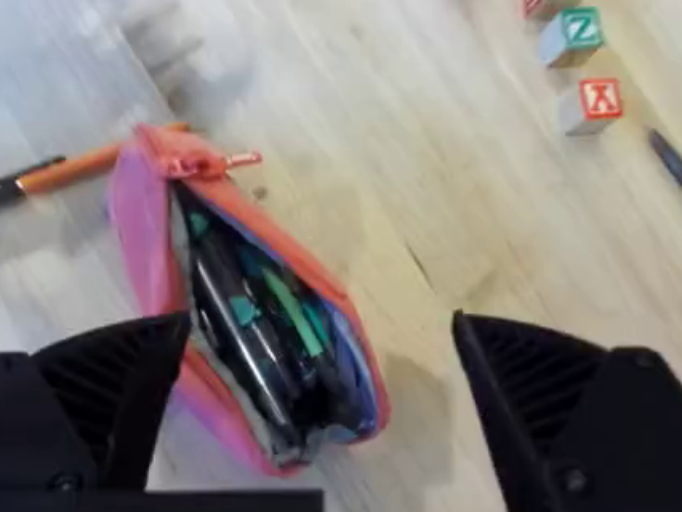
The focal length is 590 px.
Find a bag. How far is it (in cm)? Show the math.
Position in the image: (282, 391)
Edges: (164, 129), (314, 454)
Size in pixels = sqrt((314 - 164)**2 + (454 - 129)**2) = 358 px
Physical size ~ 20.9 cm
Distance = focal length * physical size / size in pixels = 590 * 20.9 / 358 = 34.4 cm
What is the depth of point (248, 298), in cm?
36.5
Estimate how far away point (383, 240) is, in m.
0.411
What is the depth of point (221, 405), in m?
0.310
